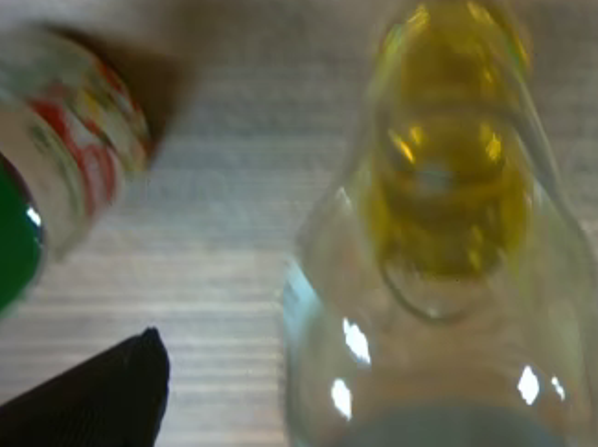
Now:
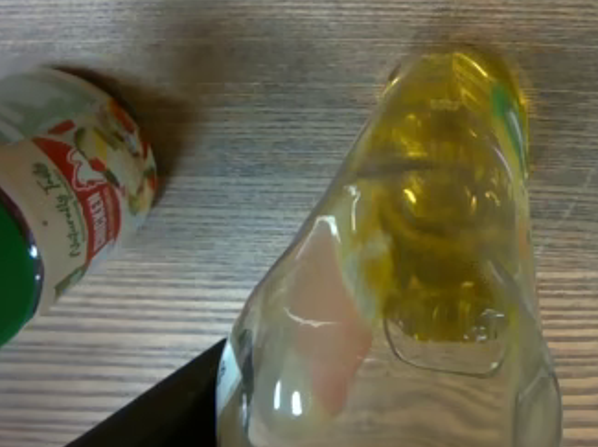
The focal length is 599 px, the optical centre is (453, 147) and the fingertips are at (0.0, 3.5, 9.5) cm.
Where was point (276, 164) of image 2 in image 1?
[274, 124]
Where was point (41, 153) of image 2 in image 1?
[37, 116]
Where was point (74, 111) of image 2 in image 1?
[64, 72]
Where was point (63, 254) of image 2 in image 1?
[64, 220]
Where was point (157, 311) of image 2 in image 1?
[149, 279]
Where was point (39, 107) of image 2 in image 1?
[29, 68]
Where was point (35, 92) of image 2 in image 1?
[23, 53]
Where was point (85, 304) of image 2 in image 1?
[73, 274]
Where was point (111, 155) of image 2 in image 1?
[104, 117]
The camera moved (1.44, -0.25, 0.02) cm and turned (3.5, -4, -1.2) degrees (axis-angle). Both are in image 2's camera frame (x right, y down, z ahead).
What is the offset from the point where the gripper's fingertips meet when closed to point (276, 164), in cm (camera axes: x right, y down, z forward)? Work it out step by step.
In image 1: (274, 124)
Lens distortion: small
Without the rotation = (274, 124) rotated by (-3.5, 4, 1.2) degrees = (319, 157)
Disparity in x = 319 - 276 = 43 px
Pixels from centre = 319 - 453 = -134 px
Depth = (focal length · move right - pixels from centre · move ahead) / disparity = (599 · 1.44 - (-134) · 0.02) / 43 = (862.56 - (-2.68)) / 43 = 865.24 / 43 = 20.1 cm
Right of the camera = (x - centre x) · depth / focal length = (276 - 453) · 20.1 / 599 = -5.9 cm
Down from the camera = (y - centre y) · depth / focal length = (164 - 147) · 20.1 / 599 = 0.6 cm
From the fingertips = (right, down, depth) - fingertips = (-5.9, 0.6, 20.1) - (0.0, 3.5, 9.5) = (-5.9, -2.9, 10.6) cm
Between the fingers? no
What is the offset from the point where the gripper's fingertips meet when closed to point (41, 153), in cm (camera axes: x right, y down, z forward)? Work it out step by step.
In image 1: (37, 116)
Lens distortion: small
Without the rotation = (37, 116) rotated by (-3.5, 4, 1.2) degrees = (97, 145)
Disparity in x = 97 - 41 = 56 px
Pixels from centre = 97 - 453 = -356 px
Depth = (focal length · move right - pixels from centre · move ahead) / disparity = (599 · 1.44 - (-356) · 0.02) / 56 = (862.56 - (-7.12)) / 56 = 869.68 / 56 = 15.5 cm
Right of the camera = (x - centre x) · depth / focal length = (41 - 453) · 15.5 / 599 = -10.7 cm
Down from the camera = (y - centre y) · depth / focal length = (153 - 147) · 15.5 / 599 = 0.2 cm
From the fingertips = (right, down, depth) - fingertips = (-10.7, 0.2, 15.5) - (0.0, 3.5, 9.5) = (-10.7, -3.3, 6.0) cm
Between the fingers? no
